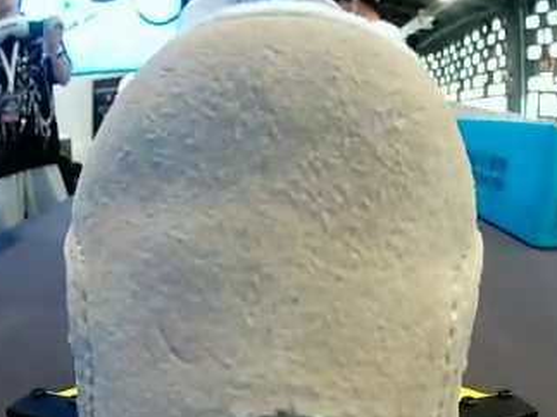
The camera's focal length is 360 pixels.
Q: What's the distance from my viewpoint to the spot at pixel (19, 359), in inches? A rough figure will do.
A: 6 inches or so.
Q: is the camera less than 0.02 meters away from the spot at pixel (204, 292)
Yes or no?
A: No.
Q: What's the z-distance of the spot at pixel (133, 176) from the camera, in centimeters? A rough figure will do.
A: I'd say 5 centimeters.
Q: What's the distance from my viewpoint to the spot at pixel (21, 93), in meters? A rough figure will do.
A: I'd say 1.16 meters.
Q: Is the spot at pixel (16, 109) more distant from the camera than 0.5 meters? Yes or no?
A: Yes.
